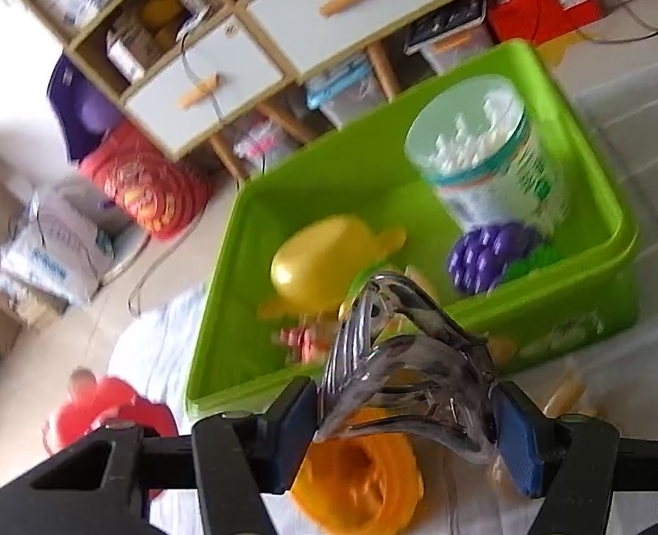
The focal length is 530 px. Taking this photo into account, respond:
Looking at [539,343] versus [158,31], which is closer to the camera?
[539,343]

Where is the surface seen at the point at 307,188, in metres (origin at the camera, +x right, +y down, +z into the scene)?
(-0.017, -0.061, 0.408)

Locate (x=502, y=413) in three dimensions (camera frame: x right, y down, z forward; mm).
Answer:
(38, 33, 111)

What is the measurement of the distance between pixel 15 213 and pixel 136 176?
27.55 inches

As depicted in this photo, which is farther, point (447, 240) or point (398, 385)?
point (447, 240)

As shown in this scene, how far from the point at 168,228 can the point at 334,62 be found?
0.694 metres

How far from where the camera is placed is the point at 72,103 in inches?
46.97

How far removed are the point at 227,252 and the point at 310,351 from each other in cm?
12.1

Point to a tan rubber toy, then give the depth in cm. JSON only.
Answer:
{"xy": [565, 392], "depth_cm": 19.2}

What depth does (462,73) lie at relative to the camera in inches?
13.14

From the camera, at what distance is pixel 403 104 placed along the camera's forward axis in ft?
1.161

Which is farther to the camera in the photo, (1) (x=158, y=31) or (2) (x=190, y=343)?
(1) (x=158, y=31)

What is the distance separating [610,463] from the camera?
0.072 metres

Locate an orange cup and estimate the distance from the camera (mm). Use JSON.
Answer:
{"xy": [359, 478], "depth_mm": 256}

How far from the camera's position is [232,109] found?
1151 millimetres

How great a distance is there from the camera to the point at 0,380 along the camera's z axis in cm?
198.4

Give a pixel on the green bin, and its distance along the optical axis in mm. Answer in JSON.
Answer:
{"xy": [617, 265], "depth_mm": 177}

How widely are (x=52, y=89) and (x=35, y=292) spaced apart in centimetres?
86.2

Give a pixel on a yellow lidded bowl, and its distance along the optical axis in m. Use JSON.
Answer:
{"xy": [318, 265], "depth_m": 0.323}

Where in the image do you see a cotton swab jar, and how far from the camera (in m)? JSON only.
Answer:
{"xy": [488, 162], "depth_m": 0.245}

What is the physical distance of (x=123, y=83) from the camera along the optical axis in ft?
3.774

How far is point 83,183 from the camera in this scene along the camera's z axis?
1.616 meters
